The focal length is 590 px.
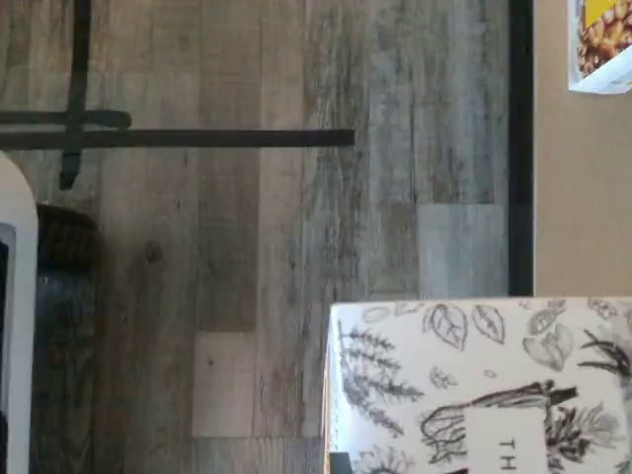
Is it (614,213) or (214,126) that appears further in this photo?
(214,126)

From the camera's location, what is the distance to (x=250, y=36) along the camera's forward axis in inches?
25.54

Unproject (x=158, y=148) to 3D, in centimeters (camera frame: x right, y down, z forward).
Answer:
(-17.6, -10.5, 63.5)

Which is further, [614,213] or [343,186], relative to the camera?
[343,186]

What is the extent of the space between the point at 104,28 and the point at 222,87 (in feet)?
0.462

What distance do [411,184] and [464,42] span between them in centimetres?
16.8

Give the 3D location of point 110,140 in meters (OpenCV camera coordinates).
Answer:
(-0.227, -0.113, 0.633)

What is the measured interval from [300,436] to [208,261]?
20.6 cm

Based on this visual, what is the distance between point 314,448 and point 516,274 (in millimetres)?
278

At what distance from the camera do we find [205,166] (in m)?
0.635

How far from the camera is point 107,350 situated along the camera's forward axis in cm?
61.4

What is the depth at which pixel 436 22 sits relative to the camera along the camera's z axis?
0.658 meters

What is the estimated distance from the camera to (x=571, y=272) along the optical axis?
56.8cm

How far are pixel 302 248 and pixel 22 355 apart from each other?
1.020 ft

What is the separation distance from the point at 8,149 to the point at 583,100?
584 millimetres

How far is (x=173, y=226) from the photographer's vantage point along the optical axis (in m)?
0.629

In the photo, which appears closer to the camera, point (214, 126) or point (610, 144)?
point (610, 144)

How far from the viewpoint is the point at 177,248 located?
0.627m

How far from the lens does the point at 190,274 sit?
62.5 cm

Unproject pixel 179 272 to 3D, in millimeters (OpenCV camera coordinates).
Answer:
(-152, 25, 625)

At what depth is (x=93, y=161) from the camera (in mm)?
631
